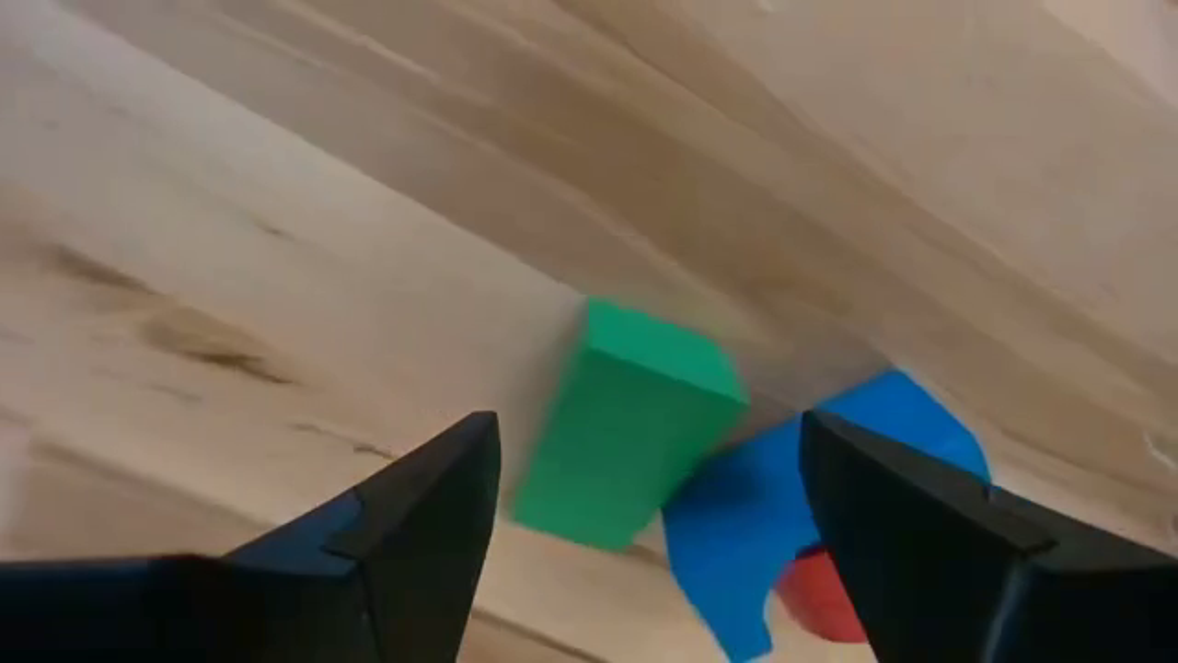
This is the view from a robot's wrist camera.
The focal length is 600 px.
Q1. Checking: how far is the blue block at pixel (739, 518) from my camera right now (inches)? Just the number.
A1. 4.8

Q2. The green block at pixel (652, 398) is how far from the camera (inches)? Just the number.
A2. 4.6

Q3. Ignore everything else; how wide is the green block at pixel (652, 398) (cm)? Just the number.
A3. 3.3

